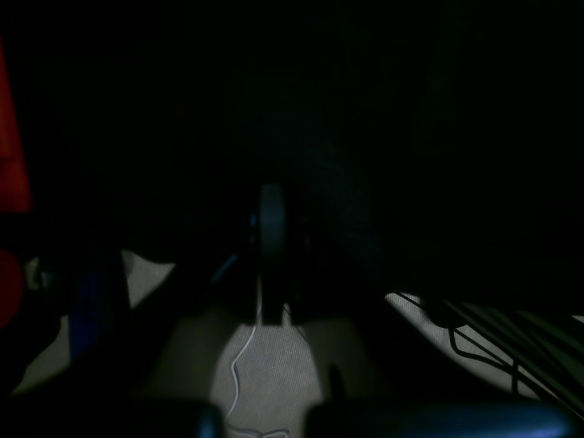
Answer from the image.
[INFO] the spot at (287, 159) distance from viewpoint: 12.0 centimeters
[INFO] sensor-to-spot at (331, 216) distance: 12.8 centimeters
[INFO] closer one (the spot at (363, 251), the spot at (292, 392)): the spot at (363, 251)
